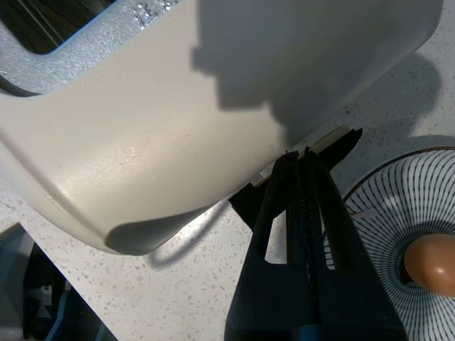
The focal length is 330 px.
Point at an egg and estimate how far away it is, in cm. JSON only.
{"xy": [444, 261], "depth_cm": 21.7}
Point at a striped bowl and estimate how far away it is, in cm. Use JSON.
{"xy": [447, 191], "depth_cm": 24.1}
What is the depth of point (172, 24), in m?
0.068
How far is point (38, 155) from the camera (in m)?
0.071
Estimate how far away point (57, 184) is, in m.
0.073
